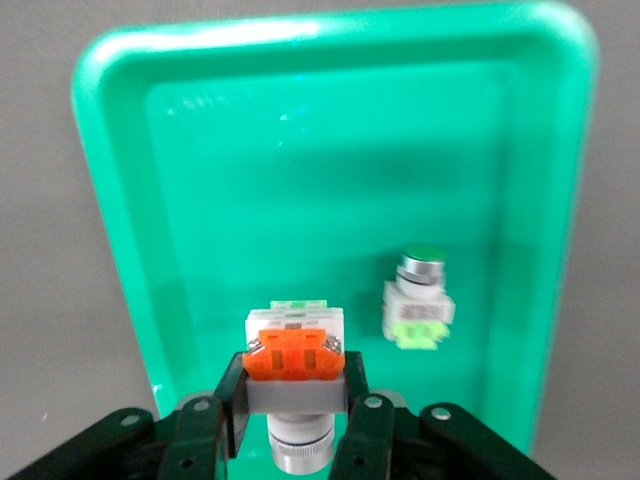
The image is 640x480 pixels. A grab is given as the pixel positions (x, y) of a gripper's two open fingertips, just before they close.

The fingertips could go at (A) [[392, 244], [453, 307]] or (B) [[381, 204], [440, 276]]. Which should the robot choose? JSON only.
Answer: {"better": "A", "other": "finger_hits_object"}

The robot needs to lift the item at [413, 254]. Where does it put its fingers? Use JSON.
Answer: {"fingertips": [[370, 287], [457, 292]]}

